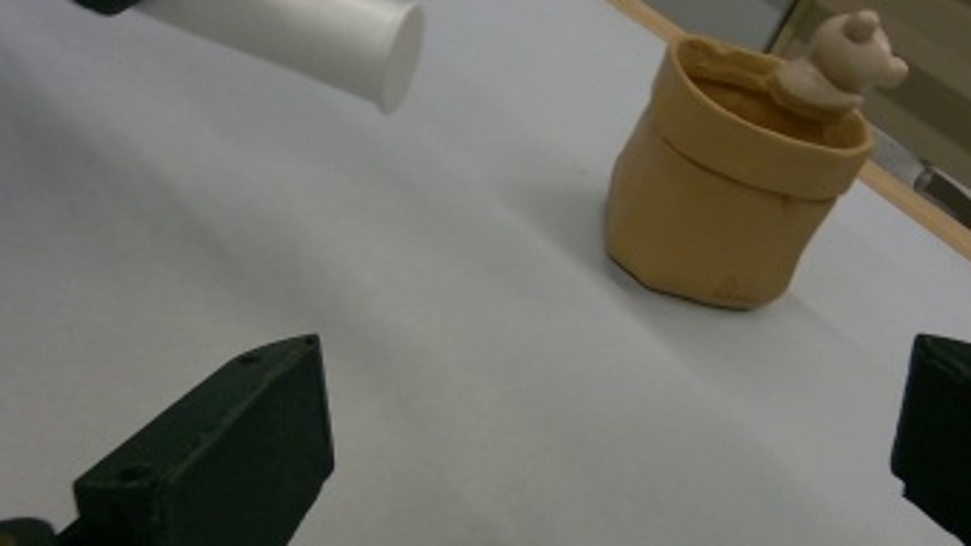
To put a marker next to the tan cup on the side farthest from the white tube, should it go on the left or right of the tan cup in the photo?
A) left
B) right
Answer:
B) right
If paper is unrolled rightward across the image from beyond both, which of the white tube or the tan cup vanishes under it second?
A) the white tube
B) the tan cup
Answer:
B) the tan cup
If the image is read out row by row starting from the top, is the white tube reached before the tan cup?
A) yes
B) no
Answer:
A) yes
